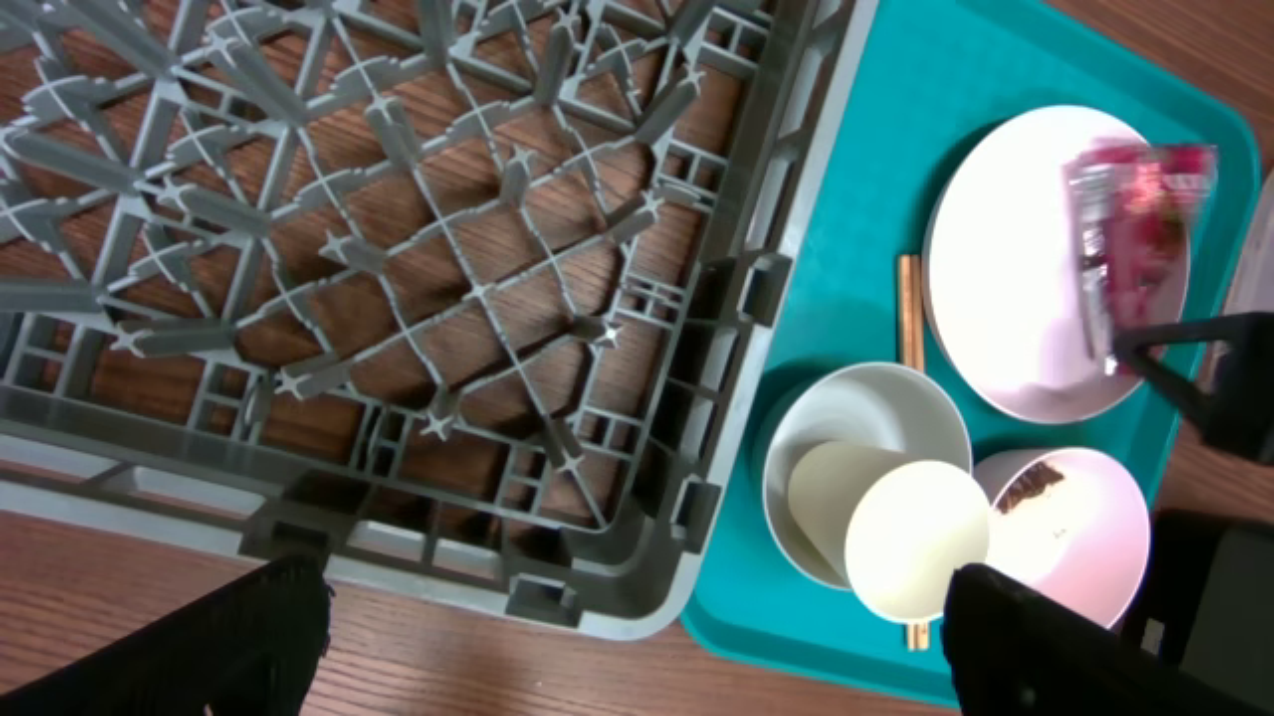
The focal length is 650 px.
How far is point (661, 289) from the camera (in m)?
0.335
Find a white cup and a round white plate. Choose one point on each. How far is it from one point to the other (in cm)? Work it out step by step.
White cup: pixel (886, 508), depth ≈ 28.8 cm
Round white plate: pixel (1002, 281), depth ≈ 38.7 cm
Difference across the image ≈ 15.7 cm
Depth difference = 38.7 - 28.8 = 9.9 cm
Straight-line distance = √(difference across the image² + depth difference²) = √(15.7² + 9.9²) = 18.6 cm
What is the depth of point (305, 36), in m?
0.296
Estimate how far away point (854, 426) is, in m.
0.375
